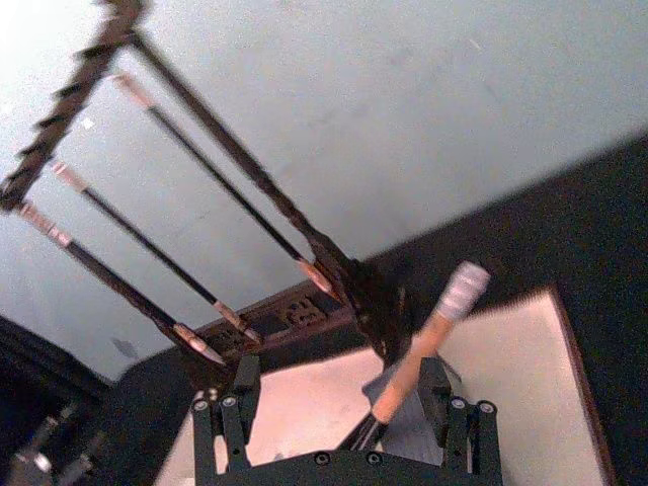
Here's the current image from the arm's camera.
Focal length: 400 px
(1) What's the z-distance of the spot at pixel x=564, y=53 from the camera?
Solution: about 33.8 centimeters
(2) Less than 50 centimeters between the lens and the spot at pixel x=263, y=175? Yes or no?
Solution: yes
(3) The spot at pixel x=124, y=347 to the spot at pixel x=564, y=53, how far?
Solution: about 94.4 centimeters
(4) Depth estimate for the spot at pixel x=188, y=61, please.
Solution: about 41.8 centimeters
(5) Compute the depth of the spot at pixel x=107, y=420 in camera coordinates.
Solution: about 78.9 centimeters
